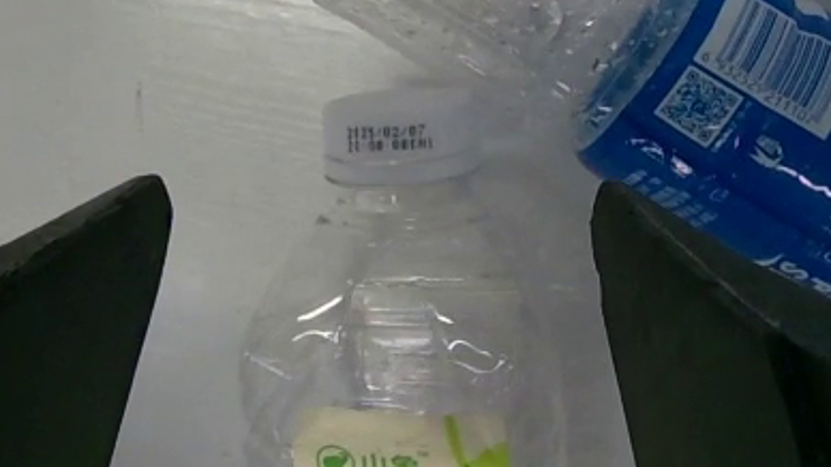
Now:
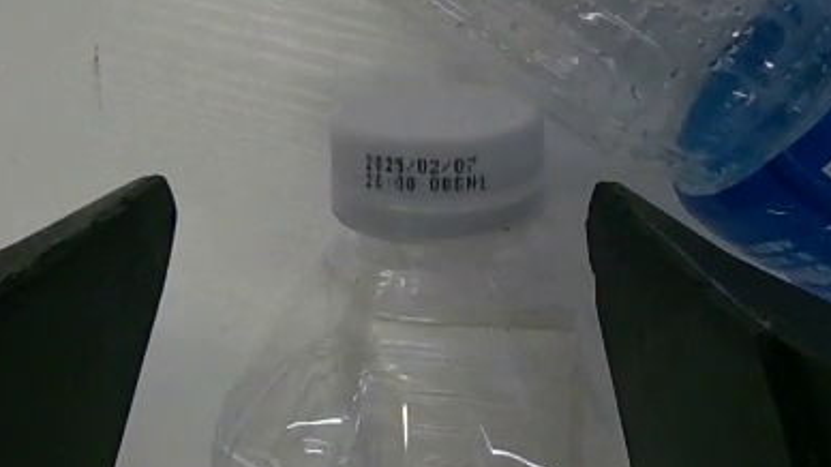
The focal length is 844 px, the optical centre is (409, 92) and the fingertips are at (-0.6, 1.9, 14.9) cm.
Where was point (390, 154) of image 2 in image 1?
[364, 125]
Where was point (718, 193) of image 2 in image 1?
[596, 140]
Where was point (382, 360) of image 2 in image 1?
[363, 276]
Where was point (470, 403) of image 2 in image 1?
[428, 303]
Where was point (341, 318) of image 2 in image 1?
[332, 252]
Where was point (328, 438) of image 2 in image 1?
[325, 339]
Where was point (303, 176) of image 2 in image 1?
[299, 176]
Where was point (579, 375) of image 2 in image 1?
[509, 286]
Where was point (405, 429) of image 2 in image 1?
[381, 326]
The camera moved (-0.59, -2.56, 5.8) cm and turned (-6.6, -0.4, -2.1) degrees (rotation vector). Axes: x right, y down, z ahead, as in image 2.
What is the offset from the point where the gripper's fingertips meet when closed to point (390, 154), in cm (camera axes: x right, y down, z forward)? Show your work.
Match in image 1: (364, 125)
Lens distortion: small
Without the rotation = (364, 125) rotated by (6.6, 0.4, 2.1) degrees = (370, 26)
Disparity in y = 26 - 154 = -128 px
Pixels from centre = 26 - 92 = -66 px
Depth = (focal length · move down - pixels from centre · move ahead) / disparity = (844 · (-2.56) - (-66) · 5.8) / (-128) = (-2160.64 - (-382.8)) / (-128) = -1777.84 / (-128) = 13.9 cm
Right of the camera = (x - centre x) · depth / focal length = (390 - 409) · 13.9 / 844 = -0.3 cm
Down from the camera = (y - centre y) · depth / focal length = (154 - 92) · 13.9 / 844 = 1.0 cm
From the fingertips = (right, down, depth) - fingertips = (-0.3, 1.0, 13.9) - (-0.6, 1.9, 14.9) = (0.3, -0.9, -1.0) cm
If I closed now, would that point be between the fingertips? maybe
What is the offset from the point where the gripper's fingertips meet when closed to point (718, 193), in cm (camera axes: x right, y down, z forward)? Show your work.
Match in image 1: (596, 140)
Lens distortion: small
Without the rotation = (596, 140) rotated by (6.6, 0.4, 2.1) degrees = (602, 50)
Disparity in y = 50 - 193 = -143 px
Pixels from centre = 50 - 92 = -42 px
Depth = (focal length · move down - pixels from centre · move ahead) / disparity = (844 · (-2.56) - (-42) · 5.8) / (-143) = (-2160.64 - (-243.6)) / (-143) = -1917.04 / (-143) = 13.4 cm
Right of the camera = (x - centre x) · depth / focal length = (718 - 409) · 13.4 / 844 = 4.9 cm
Down from the camera = (y - centre y) · depth / focal length = (193 - 92) · 13.4 / 844 = 1.6 cm
From the fingertips = (right, down, depth) - fingertips = (4.9, 1.6, 13.4) - (-0.6, 1.9, 14.9) = (5.5, -0.3, -1.5) cm
If I closed now, would that point be between the fingertips? no
